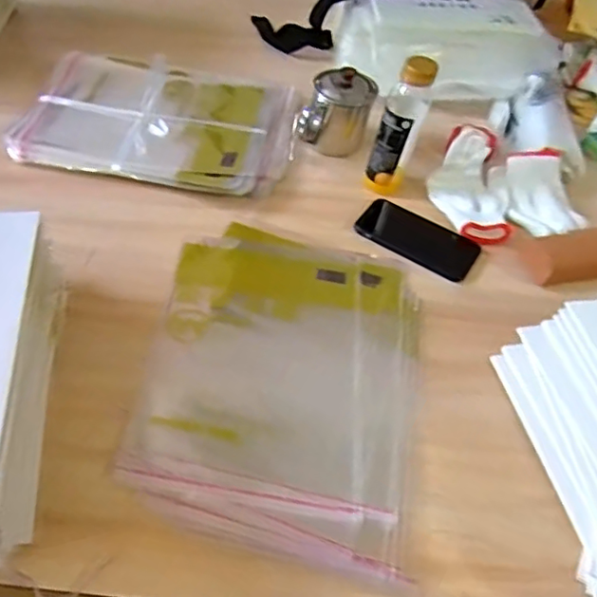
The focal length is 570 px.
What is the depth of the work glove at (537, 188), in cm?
74.6
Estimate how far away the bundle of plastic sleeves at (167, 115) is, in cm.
82.9
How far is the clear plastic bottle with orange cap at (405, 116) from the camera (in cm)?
71.8
